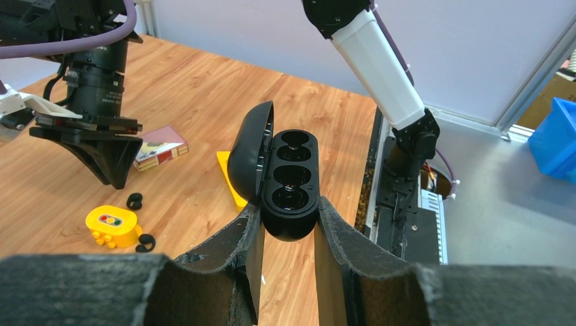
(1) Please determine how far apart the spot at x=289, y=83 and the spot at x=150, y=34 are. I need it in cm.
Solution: It's about 48.0 centimeters.
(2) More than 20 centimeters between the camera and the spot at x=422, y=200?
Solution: yes
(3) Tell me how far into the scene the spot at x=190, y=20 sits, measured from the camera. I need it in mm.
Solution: 826 millimeters, roughly.
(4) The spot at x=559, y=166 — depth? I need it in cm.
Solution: 60.0 centimeters.
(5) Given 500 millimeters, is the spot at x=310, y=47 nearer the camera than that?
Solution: no
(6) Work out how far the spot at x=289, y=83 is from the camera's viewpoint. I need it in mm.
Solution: It's about 757 millimeters away.
